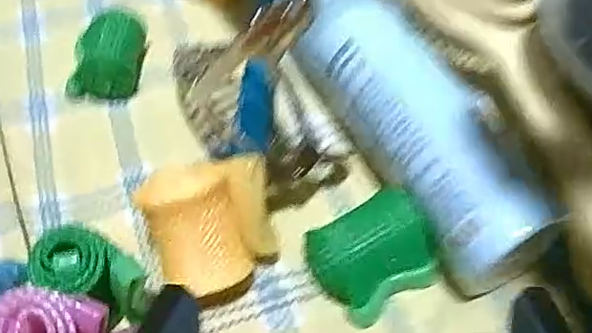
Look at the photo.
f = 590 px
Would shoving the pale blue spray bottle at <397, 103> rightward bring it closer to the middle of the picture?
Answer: no
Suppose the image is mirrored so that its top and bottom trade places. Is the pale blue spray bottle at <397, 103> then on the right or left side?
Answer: right
